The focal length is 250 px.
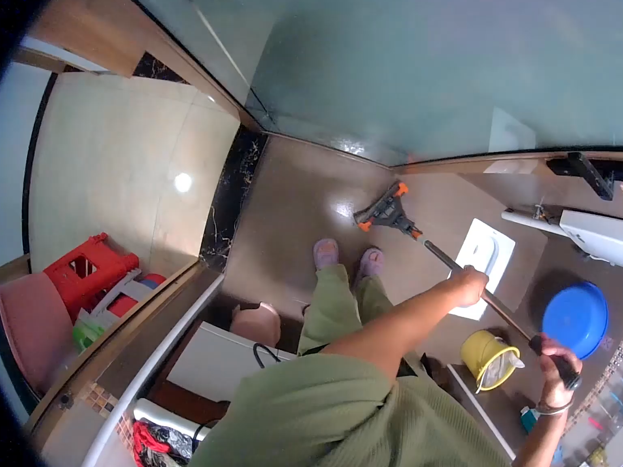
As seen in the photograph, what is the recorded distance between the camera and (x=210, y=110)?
3.472ft

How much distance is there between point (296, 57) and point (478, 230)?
139.8 centimetres

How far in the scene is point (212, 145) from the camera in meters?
1.081

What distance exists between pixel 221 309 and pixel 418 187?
1147mm

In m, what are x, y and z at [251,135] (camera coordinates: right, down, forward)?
(-0.286, -0.444, 1.064)

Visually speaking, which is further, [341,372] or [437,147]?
[437,147]

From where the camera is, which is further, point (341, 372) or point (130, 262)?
point (130, 262)

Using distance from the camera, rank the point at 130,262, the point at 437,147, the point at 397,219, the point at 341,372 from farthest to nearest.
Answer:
the point at 130,262, the point at 437,147, the point at 397,219, the point at 341,372

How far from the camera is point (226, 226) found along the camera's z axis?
116.7 centimetres

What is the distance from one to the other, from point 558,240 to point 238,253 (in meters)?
2.164

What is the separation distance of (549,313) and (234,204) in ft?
5.926

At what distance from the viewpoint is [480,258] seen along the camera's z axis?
1.296 meters

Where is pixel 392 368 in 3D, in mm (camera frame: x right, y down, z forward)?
(86, 154, 240)

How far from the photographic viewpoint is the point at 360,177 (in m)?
1.116

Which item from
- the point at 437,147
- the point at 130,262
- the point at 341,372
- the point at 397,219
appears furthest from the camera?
the point at 130,262

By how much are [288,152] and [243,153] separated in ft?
0.689

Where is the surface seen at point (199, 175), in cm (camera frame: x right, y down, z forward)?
(-56.0, -28.1, 112.0)

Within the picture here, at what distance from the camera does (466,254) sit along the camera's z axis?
1268 mm

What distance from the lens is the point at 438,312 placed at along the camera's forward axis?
1.067 ft

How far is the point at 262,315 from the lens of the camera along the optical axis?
1224 mm

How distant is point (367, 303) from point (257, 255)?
57.2 cm

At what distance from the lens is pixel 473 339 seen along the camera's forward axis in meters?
1.318
